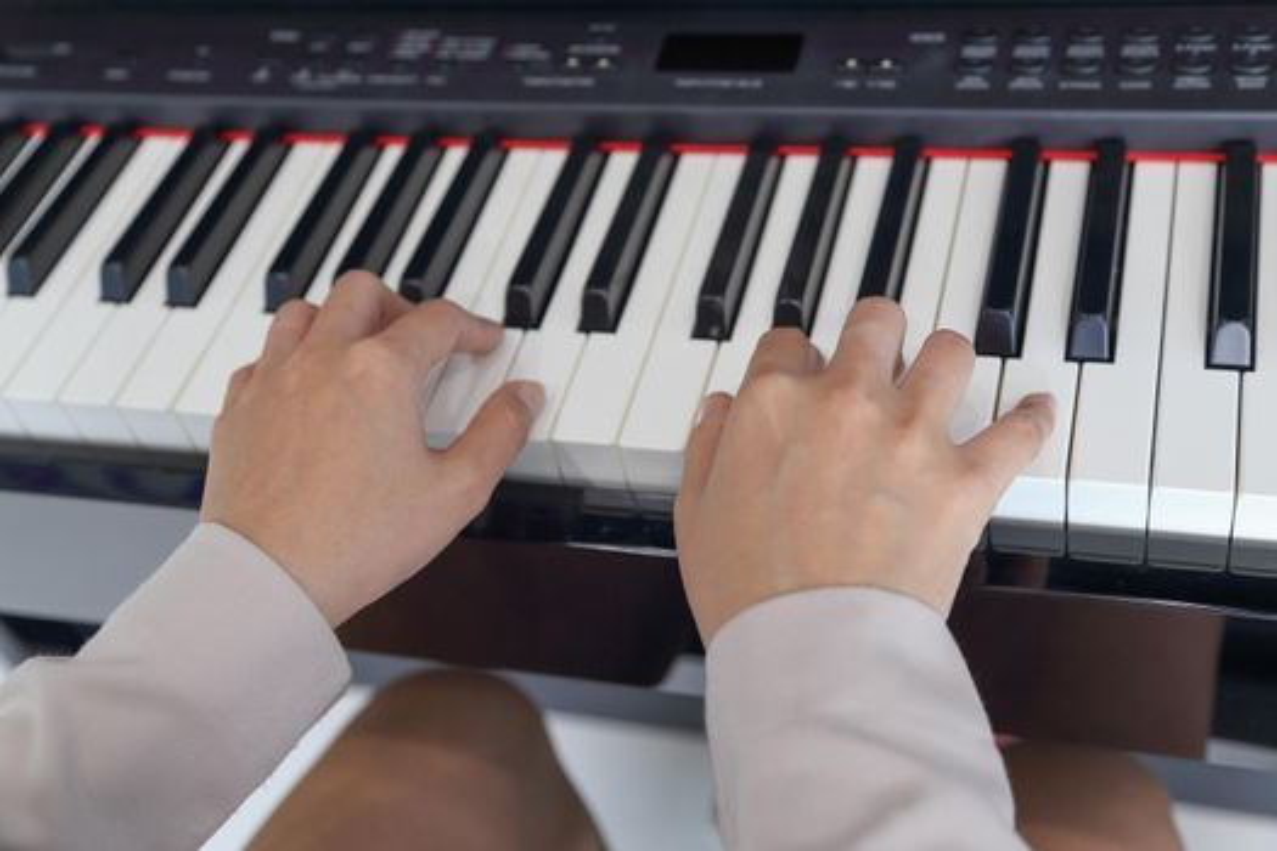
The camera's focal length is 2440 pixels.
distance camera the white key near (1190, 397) about 73.9 cm
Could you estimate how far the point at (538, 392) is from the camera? about 77.9 cm
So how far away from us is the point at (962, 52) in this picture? about 83.2 cm
